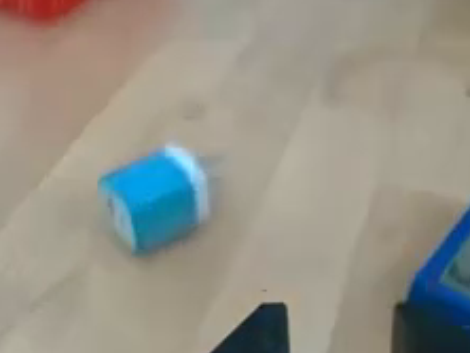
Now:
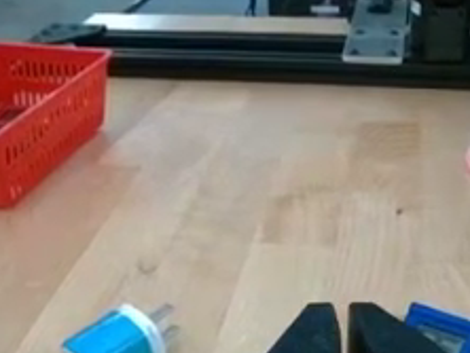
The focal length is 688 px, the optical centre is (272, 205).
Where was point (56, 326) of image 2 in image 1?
[93, 157]
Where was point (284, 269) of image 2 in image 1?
[340, 135]
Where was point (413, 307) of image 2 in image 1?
out of view
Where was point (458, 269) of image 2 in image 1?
out of view
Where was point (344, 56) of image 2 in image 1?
out of view
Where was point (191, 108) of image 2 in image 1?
out of view
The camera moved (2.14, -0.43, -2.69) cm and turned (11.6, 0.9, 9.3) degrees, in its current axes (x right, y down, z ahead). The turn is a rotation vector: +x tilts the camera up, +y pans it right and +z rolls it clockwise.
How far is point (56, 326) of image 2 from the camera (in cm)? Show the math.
Match in image 1: (93, 157)
Lens distortion: small
Corrected for the turn = (93, 157) rotated by (-11.6, -0.9, -9.3) degrees = (85, 327)
Disparity in x = 85 - 56 = 29 px
Pixels from centre = 85 - 272 = -187 px
Depth = (focal length * move right - pixels from centre * move ahead) / disparity = (688 * 2.14 - (-187) * (-2.69)) / 29 = (1472.32 - 503.03) / 29 = 969.29 / 29 = 33.4 cm
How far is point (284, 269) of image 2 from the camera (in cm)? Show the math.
Match in image 1: (340, 135)
Lens distortion: small
Corrected for the turn = (340, 135) rotated by (-11.6, -0.9, -9.3) degrees = (328, 265)
Disparity in x = 328 - 284 = 44 px
Pixels from centre = 328 - 272 = 56 px
Depth = (focal length * move right - pixels from centre * move ahead) / disparity = (688 * 2.14 - 56 * (-2.69)) / 44 = (1472.32 - (-150.64)) / 44 = 1622.96 / 44 = 36.9 cm
